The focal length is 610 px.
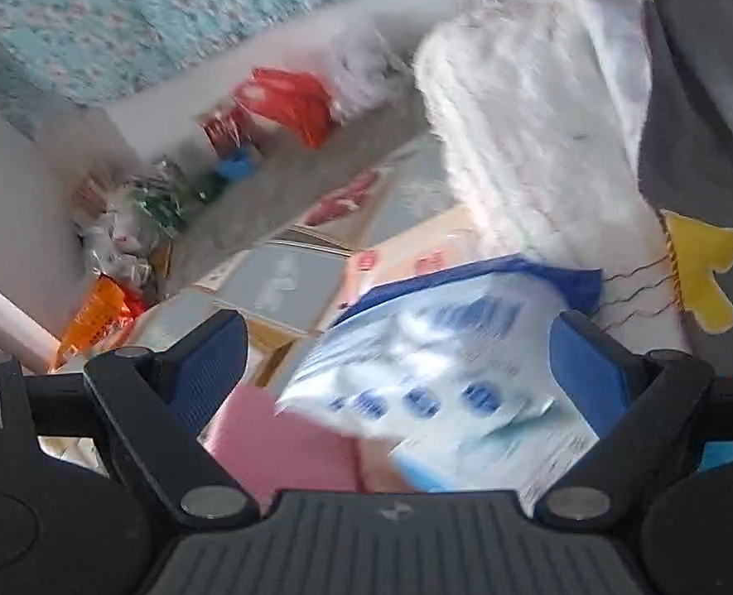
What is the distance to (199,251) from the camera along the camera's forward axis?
5.704 ft

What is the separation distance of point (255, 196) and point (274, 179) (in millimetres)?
73

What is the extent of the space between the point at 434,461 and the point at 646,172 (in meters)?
0.181

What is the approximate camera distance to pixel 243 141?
1915 mm

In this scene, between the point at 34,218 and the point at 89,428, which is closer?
the point at 89,428

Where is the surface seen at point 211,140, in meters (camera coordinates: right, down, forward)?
(-0.507, -0.497, 1.929)

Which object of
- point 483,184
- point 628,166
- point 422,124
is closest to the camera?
point 628,166

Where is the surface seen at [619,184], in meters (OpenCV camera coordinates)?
(0.136, -0.057, 0.311)

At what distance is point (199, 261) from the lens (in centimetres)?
170.3

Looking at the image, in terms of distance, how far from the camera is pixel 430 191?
1.684 feet

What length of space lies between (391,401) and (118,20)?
175.8 centimetres

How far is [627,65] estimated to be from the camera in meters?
0.339

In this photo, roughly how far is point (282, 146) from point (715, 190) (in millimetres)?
1667

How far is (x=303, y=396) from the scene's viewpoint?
29.0 centimetres

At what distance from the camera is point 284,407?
0.302 meters

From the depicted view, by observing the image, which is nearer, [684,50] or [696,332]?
[696,332]

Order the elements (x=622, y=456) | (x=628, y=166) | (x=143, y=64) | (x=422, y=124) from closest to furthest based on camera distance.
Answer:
1. (x=622, y=456)
2. (x=628, y=166)
3. (x=422, y=124)
4. (x=143, y=64)

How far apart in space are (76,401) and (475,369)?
0.553 feet

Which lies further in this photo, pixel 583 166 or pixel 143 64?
pixel 143 64

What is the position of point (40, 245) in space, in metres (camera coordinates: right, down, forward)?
(-1.029, -0.125, 1.775)

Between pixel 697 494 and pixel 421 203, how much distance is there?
46.3 cm

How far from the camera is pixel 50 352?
1.744 meters

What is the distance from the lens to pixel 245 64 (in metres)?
1.758
